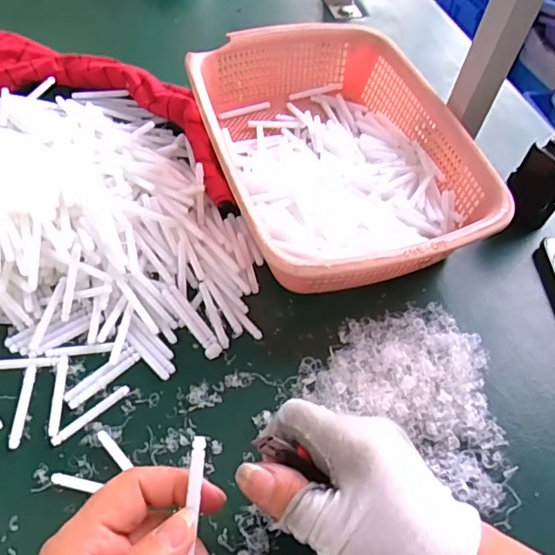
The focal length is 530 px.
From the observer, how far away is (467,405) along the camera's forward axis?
1.245 ft

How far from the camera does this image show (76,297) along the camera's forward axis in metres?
0.403

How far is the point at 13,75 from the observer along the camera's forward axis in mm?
549

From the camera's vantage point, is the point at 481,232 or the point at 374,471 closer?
the point at 374,471

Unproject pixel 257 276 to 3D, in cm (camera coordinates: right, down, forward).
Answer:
(-1.7, -0.1, 44.3)

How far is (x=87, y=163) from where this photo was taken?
18.21 inches

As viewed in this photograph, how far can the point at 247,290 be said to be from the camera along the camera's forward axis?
43.4 cm

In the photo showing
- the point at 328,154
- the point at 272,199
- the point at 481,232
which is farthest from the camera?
the point at 328,154

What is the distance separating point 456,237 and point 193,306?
0.210m

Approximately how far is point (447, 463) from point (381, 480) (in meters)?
0.133

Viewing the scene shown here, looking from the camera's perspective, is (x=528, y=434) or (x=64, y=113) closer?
(x=528, y=434)

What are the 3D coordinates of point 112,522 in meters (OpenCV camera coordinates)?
(-0.074, 0.109, 0.234)

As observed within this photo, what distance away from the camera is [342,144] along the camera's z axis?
51.0 cm

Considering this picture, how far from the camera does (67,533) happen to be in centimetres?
22.8

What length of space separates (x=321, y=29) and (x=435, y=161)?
184 mm

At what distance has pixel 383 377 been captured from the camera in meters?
0.385

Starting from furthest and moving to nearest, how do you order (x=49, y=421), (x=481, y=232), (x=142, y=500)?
1. (x=481, y=232)
2. (x=49, y=421)
3. (x=142, y=500)

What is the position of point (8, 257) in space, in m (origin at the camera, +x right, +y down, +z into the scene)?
(-0.199, -0.015, 0.389)

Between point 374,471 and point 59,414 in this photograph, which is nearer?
point 374,471

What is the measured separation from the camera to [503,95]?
63.9 cm

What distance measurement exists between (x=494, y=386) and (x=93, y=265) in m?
0.323

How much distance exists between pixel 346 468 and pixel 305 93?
436 millimetres

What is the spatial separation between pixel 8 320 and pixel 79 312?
0.169 feet
